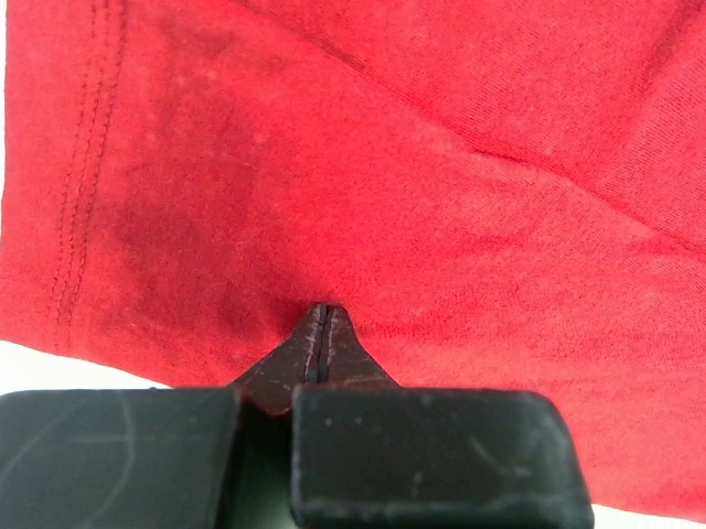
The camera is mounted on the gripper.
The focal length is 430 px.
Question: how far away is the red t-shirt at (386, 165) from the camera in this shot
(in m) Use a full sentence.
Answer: The red t-shirt at (386, 165) appears at a camera distance of 0.123 metres.

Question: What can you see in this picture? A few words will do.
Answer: Red fabric, dark gripper fingers, white surface

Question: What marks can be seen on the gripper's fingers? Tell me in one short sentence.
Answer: They have light scratches and scuffs on them.

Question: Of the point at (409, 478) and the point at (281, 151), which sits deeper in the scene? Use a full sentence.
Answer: Of the point at (409, 478) and the point at (281, 151), the one farther from the camera is the point at (281, 151).

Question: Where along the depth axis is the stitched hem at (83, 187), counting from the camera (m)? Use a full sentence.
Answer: The camera depth at the stitched hem at (83, 187) is 0.131 metres.

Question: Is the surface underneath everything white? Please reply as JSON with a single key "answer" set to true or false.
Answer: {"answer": true}

